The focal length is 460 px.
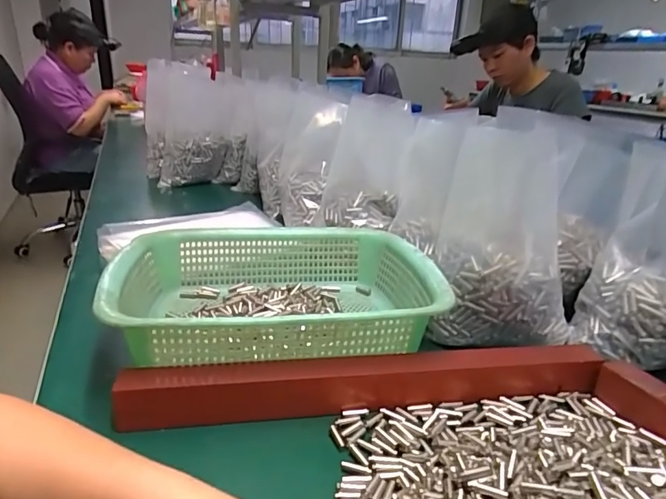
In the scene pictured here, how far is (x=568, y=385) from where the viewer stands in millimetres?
402

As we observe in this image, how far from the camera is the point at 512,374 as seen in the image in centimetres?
39.4

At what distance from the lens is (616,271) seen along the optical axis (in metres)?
0.45

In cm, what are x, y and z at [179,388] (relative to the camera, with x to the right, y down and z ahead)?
(-11.1, 10.0, 33.0)

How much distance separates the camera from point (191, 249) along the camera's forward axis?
1.712 ft

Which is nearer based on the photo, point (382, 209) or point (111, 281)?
point (111, 281)

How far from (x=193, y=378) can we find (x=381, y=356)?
149mm

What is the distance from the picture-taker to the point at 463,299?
0.44 m

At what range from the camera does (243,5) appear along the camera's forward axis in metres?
1.63

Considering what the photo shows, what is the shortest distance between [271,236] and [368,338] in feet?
0.69

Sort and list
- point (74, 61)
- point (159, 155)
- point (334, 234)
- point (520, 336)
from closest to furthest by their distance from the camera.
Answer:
point (520, 336) → point (334, 234) → point (159, 155) → point (74, 61)

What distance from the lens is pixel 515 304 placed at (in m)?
0.42

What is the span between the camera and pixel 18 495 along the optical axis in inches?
9.21

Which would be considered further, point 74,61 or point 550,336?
point 74,61

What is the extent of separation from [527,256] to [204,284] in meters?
0.35

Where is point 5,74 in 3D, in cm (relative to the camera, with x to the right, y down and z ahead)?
(-142.1, -76.1, 200.6)

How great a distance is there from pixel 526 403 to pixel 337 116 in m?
0.53

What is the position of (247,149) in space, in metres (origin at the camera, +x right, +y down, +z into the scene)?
(-0.177, -0.209, 0.952)

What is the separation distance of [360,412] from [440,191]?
0.31m

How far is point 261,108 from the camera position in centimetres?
112.1

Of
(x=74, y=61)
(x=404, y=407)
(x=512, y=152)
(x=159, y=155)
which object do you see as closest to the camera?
(x=404, y=407)

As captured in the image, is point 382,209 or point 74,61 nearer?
point 382,209

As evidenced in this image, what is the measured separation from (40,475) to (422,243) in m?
0.40
